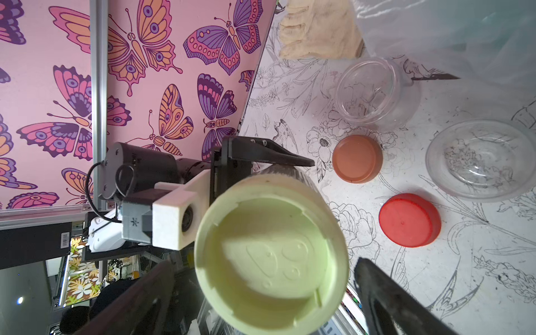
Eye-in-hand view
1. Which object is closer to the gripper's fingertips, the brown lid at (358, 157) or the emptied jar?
the emptied jar
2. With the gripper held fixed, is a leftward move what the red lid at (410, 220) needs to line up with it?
yes
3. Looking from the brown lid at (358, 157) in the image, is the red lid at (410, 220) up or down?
down
